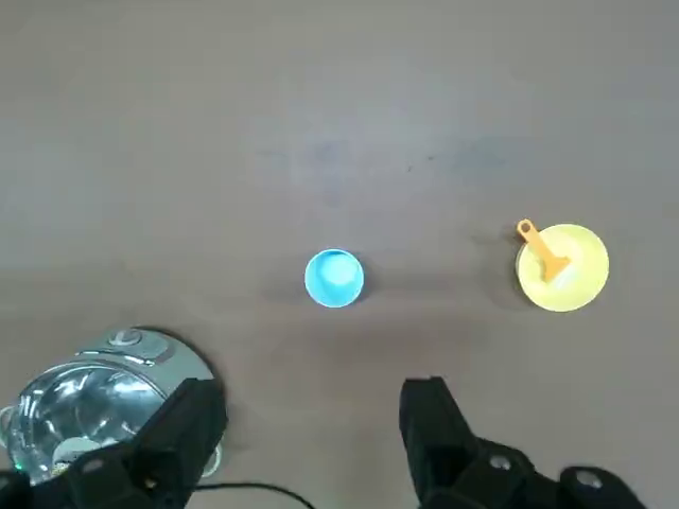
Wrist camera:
Pixel x=386, y=200 is how far from the camera? No need to be exact.
Depth: 593mm.
Could you check if pixel x=126, y=160 is closer to the camera than 1000mm? Yes or no?
yes
camera to pixel x=125, y=382 distance pls
No need to be exact.
Pixel x=125, y=382 sits about 573mm away.
Under 1100mm from the camera, pixel x=557, y=125? Yes or no?
yes
Along the viewing direction, how far away is pixel x=643, y=150? No need to be exact.
561mm or so.
Pixel x=180, y=261 — depth? No need to be exact.
The depth is 627mm.
Distance of pixel x=557, y=125 relative to pixel x=126, y=160? No need to be exact.
It comes to 624mm.
